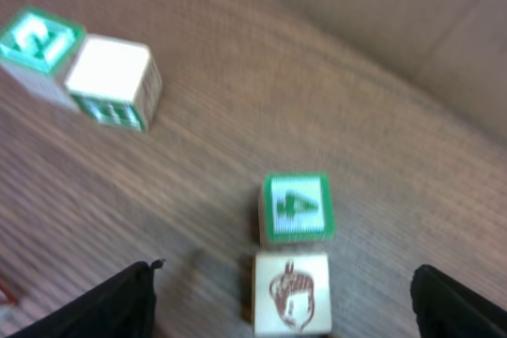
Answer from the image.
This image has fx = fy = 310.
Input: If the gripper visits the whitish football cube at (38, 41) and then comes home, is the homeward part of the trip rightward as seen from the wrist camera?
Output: yes
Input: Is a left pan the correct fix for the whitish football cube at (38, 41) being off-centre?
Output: yes
